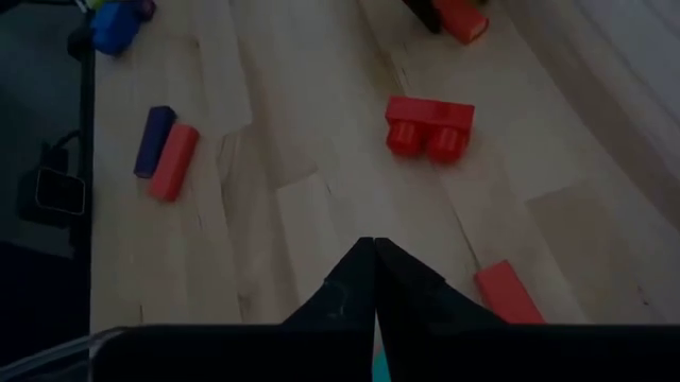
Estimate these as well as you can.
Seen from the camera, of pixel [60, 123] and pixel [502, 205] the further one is pixel [60, 123].
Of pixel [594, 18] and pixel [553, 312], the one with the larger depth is pixel [594, 18].
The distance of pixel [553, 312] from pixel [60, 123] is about 54.2 centimetres.
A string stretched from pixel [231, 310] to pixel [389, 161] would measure 17.6 centimetres.
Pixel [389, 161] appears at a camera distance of 28.7 centimetres.
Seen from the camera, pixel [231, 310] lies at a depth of 27.9 centimetres.
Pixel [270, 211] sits 30.1 centimetres from the camera.
